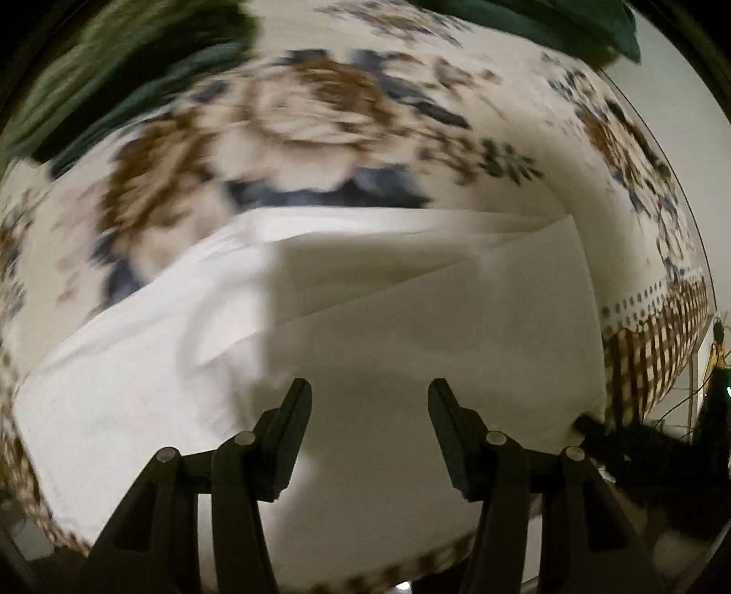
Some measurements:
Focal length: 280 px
<question>Need depth of the spot at (344, 491) from the camera. (Unit: inches) Number only.</question>
<answer>6</answer>
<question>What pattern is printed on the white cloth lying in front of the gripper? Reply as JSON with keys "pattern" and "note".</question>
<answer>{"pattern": null, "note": "The white cloth is plain, with no printed pattern."}</answer>
<question>What is the depth value of the point near (411, 320), in inches? Number only.</question>
<answer>6</answer>
<question>Need depth of the floral bedspread near (297, 136) from the camera. (Unit: inches) Number only.</question>
<answer>7</answer>
<question>The floral bedspread near (297, 136) from the point near (411, 320), distance, in inches? Number only.</question>
<answer>6</answer>
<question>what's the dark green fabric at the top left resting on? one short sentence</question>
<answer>It's resting on the flower-print bedding.</answer>
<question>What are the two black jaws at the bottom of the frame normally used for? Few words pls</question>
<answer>gripping and picking things up</answer>
